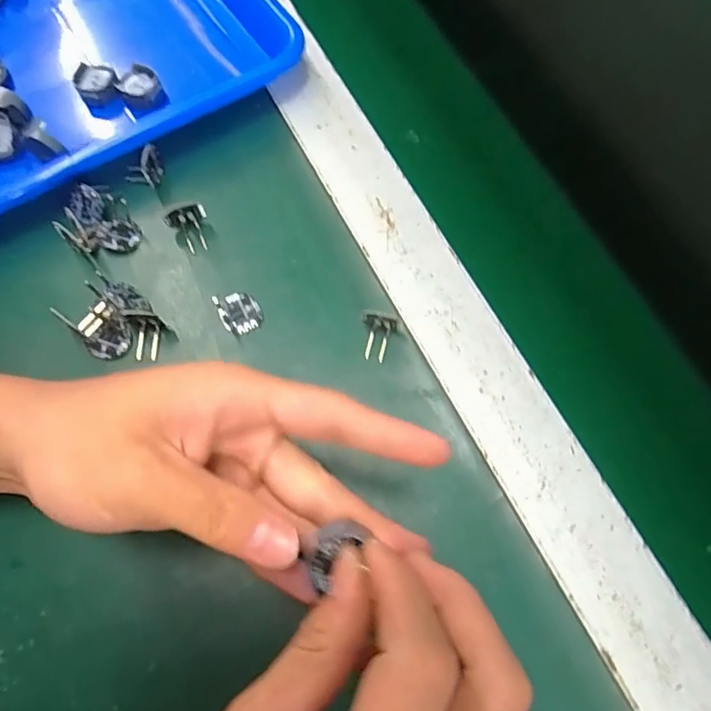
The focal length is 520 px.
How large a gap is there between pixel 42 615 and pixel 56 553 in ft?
0.089

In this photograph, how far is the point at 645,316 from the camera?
0.334 metres

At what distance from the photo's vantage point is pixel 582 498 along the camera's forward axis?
267mm

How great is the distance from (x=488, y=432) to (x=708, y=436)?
0.549ft

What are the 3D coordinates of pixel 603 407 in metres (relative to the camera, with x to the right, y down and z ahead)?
(0.176, 0.037, 0.369)

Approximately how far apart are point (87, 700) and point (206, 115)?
1.096 feet

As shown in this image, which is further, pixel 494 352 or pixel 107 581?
pixel 494 352

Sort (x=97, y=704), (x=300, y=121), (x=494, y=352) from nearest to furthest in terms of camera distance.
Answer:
(x=97, y=704), (x=494, y=352), (x=300, y=121)

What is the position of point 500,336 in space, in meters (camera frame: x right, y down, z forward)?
(0.083, -0.011, 0.297)

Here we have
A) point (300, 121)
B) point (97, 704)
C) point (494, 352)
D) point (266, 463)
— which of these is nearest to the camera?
point (266, 463)

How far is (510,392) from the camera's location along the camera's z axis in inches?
11.24

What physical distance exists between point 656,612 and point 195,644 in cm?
22.0

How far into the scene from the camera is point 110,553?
253 mm

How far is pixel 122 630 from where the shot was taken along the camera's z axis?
243 millimetres

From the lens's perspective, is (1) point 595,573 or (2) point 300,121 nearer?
(1) point 595,573

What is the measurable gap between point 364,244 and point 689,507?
0.912 ft

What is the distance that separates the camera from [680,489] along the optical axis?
0.350 meters

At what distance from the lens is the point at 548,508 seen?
0.870 feet

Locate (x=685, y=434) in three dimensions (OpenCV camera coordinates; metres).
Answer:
(0.218, 0.052, 0.343)

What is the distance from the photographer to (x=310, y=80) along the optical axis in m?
0.359

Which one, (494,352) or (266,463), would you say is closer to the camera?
(266,463)

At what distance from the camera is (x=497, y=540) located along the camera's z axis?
264 mm

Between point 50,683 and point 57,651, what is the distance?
1.2 centimetres
